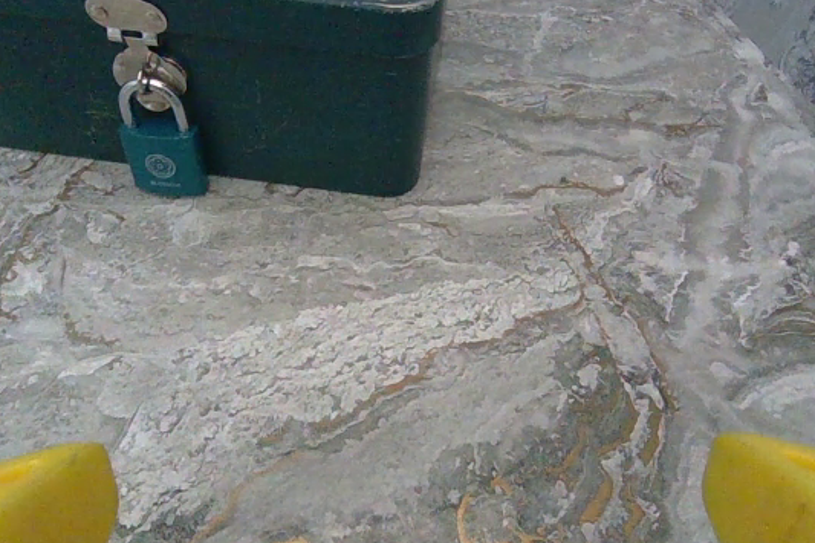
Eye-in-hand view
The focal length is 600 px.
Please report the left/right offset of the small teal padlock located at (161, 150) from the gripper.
The side offset from the fingertips to the small teal padlock located at (161, 150) works out to 0.080 meters to the left.
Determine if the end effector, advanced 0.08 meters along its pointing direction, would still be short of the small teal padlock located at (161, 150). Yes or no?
yes
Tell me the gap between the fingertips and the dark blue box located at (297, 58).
Measured from the fingertips, the dark blue box located at (297, 58) is 0.122 meters away.
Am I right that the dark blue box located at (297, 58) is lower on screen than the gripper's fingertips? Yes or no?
No.
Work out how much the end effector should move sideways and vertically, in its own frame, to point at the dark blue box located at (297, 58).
To line the gripper up with the dark blue box located at (297, 58) in its own frame, it should move 0.031 meters to the left and 0.046 meters up.
